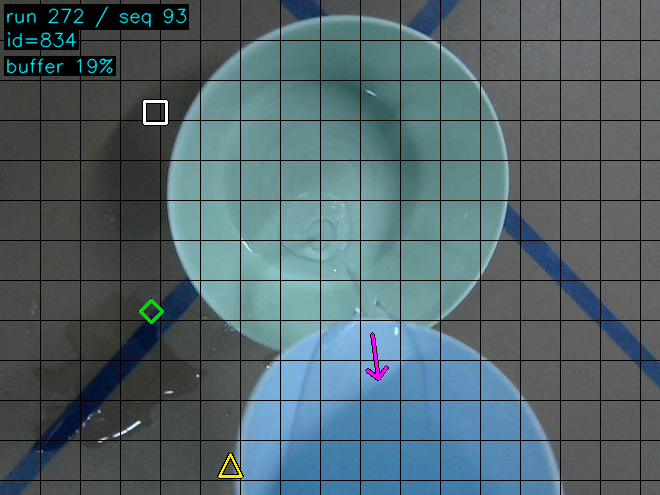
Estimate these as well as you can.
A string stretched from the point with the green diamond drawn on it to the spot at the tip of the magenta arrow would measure 109 mm.
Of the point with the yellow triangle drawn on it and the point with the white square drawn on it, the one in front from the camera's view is the point with the white square drawn on it.
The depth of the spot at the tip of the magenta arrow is 150 mm.
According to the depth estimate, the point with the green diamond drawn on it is 205 mm from the camera.
